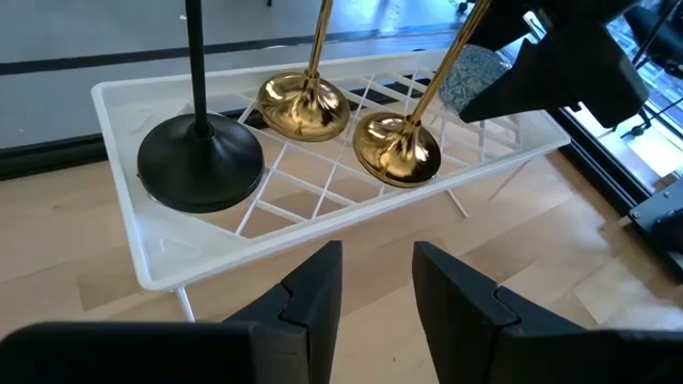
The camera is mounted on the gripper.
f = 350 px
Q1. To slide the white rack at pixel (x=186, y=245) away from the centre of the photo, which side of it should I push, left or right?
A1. right

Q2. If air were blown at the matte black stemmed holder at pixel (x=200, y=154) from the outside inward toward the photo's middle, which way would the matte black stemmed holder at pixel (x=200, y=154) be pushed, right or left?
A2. right

